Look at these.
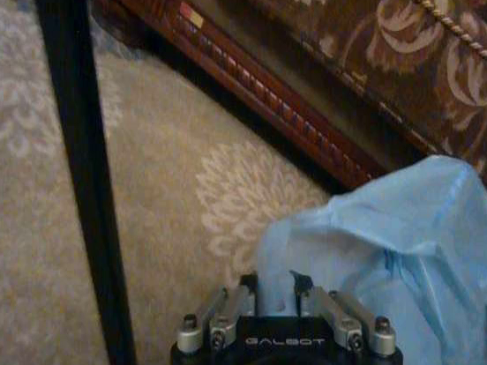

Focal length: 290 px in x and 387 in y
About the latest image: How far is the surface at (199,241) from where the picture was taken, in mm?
512 millimeters
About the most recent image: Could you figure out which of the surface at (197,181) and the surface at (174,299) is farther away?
the surface at (197,181)
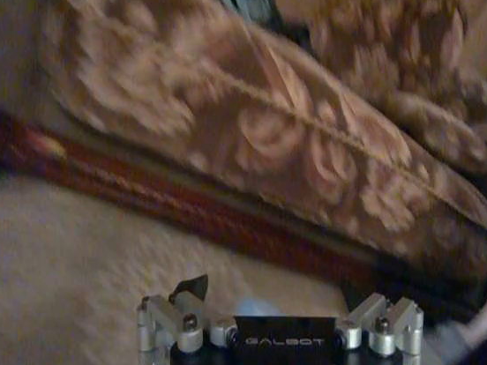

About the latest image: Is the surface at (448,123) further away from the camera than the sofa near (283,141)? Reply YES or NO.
YES
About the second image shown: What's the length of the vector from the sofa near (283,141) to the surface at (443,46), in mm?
1157 millimeters
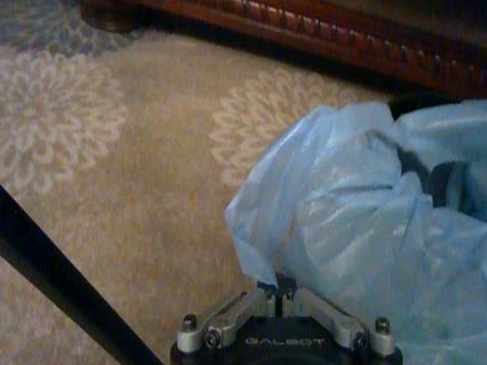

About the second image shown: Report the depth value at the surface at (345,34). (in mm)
1147 millimeters
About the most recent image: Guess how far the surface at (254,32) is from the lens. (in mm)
668 millimeters
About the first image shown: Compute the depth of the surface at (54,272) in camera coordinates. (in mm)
366 millimeters
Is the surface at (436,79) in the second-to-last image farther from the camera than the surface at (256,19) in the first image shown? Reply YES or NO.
YES
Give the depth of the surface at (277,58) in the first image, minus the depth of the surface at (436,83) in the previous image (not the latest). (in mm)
-626 millimeters
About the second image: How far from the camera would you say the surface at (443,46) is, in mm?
1275 millimeters
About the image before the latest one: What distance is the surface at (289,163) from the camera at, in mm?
617 millimeters
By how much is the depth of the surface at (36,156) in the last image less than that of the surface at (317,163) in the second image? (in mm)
118 millimeters
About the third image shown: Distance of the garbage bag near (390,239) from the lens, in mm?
154 millimeters
